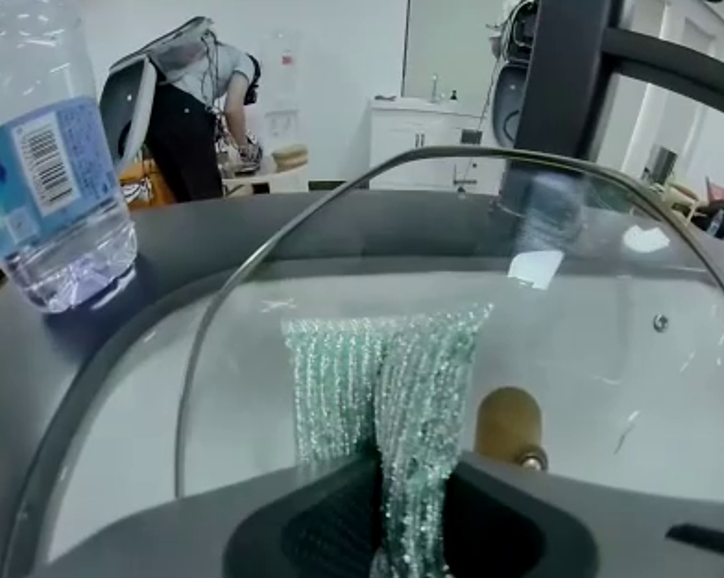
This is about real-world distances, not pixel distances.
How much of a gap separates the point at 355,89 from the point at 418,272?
230.3 cm

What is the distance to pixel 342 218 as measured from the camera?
14.9 centimetres

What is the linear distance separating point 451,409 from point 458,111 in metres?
2.05

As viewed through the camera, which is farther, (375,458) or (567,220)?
(567,220)

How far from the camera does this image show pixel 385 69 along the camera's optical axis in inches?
71.13

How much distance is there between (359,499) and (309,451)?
2.9 centimetres

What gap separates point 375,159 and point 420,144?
31.2cm

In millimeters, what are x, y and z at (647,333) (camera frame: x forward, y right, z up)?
(142, 210, -28)

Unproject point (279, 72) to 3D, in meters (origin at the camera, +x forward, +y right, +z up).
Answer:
(1.624, -0.576, 1.436)

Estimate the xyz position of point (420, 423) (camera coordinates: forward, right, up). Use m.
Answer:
(0.082, 0.018, -0.044)

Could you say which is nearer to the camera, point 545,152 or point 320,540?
point 320,540

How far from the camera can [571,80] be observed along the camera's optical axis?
0.10 m

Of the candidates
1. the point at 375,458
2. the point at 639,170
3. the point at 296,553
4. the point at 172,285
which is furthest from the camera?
the point at 639,170

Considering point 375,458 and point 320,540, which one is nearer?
point 320,540

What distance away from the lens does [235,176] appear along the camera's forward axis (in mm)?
1422

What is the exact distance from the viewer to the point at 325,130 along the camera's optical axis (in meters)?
2.04

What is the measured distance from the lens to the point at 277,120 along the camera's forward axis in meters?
1.77

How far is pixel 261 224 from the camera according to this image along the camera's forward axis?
15.4 cm

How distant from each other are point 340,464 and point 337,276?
0.08 meters

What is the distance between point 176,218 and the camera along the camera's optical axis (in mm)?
169

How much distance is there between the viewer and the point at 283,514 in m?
0.05

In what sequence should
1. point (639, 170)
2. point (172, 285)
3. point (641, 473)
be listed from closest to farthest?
point (172, 285)
point (641, 473)
point (639, 170)

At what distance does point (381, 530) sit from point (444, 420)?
49 mm
